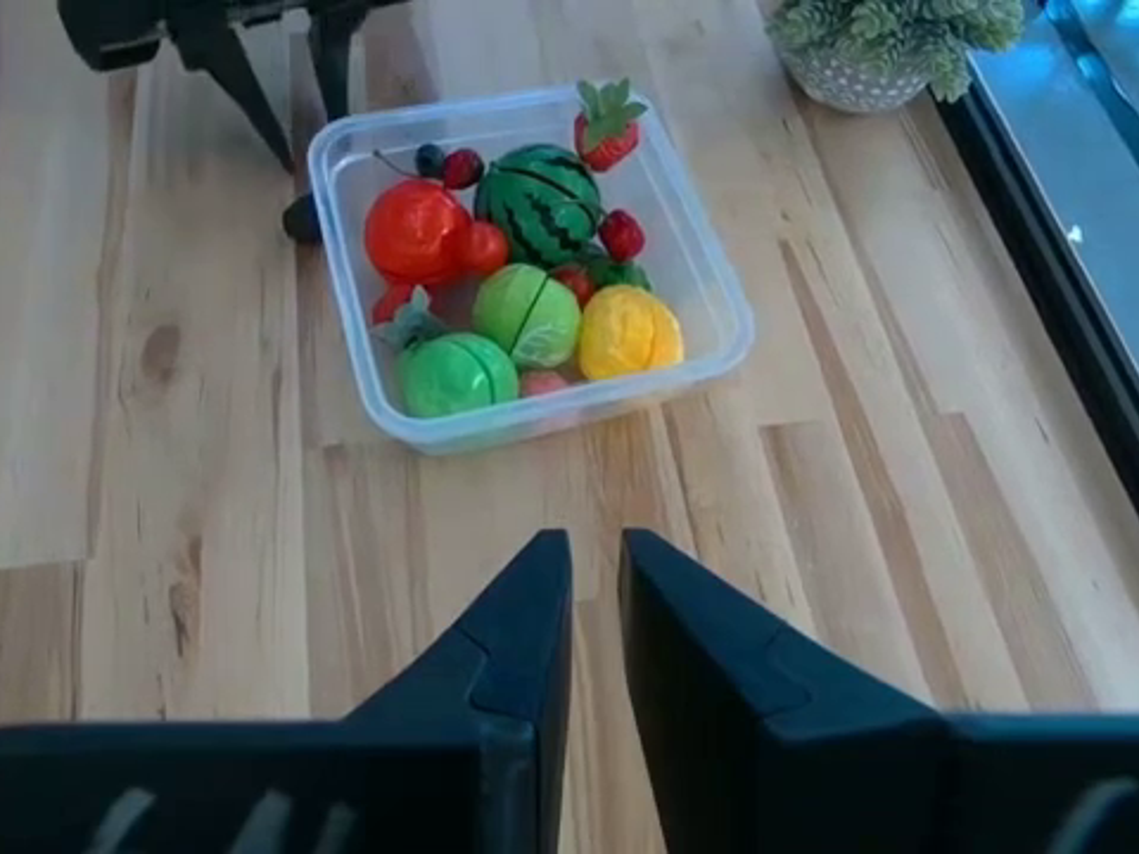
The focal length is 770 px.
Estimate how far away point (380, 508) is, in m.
0.369
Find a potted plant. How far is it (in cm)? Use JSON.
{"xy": [867, 48], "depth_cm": 43.5}
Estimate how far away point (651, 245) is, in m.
0.409
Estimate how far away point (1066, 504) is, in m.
0.401
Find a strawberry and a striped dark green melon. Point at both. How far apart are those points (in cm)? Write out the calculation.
Strawberry: pixel (608, 115), depth ≈ 38.6 cm
Striped dark green melon: pixel (535, 198), depth ≈ 37.7 cm
Offset across the image ≈ 5.8 cm
Depth offset = 38.6 - 37.7 = 0.9 cm
Total distance = sqrt(offset across the image^2 + depth offset^2) = sqrt(5.8^2 + 0.9^2) = 5.9 cm
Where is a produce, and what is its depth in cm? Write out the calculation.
Pixel: (630, 328)
Opposite edges: (582, 332), (679, 332)
Apparent span = 679 - 582 = 97 px
Physical span ≈ 4.8 cm
Distance = focal length * physical span / apparent span = 770 * 4.8 / 97 = 38.1 cm
